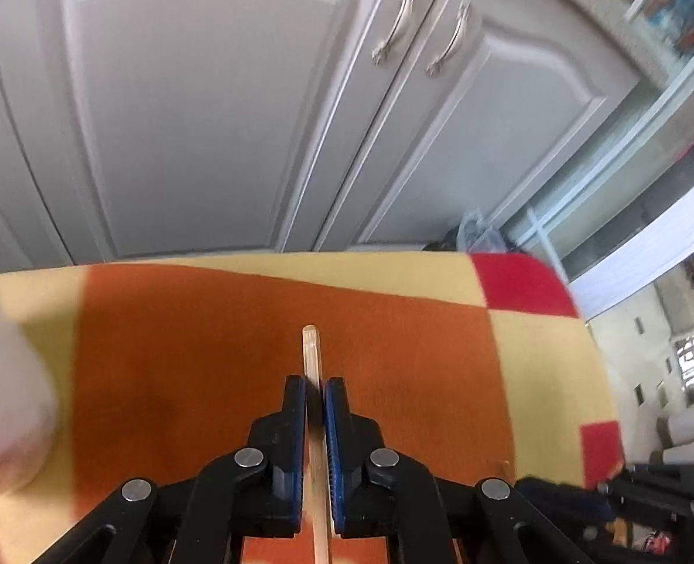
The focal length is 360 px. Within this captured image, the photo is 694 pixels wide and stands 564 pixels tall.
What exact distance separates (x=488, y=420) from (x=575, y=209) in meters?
0.67

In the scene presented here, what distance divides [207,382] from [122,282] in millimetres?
74

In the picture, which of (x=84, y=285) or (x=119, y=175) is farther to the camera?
(x=119, y=175)

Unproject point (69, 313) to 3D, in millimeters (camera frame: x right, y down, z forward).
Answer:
(-147, 15, 150)

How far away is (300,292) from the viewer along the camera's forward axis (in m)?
0.20

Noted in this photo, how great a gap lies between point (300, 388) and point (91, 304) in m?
0.13

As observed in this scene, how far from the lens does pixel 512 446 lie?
20.4 cm

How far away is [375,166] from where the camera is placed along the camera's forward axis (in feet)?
1.70

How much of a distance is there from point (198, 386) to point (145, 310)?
0.05 metres

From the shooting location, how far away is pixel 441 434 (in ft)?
0.63

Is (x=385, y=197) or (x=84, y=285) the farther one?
(x=385, y=197)

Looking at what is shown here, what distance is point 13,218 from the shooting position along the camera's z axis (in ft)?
1.14

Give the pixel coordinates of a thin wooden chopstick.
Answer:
(320, 506)

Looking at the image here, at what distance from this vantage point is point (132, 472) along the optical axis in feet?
0.42

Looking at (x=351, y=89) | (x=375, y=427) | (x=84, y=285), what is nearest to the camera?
(x=375, y=427)

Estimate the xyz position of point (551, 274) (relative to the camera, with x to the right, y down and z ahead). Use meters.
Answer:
(0.194, -0.010, 0.303)

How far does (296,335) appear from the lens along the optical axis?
191 millimetres

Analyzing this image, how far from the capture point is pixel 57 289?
5.99 inches
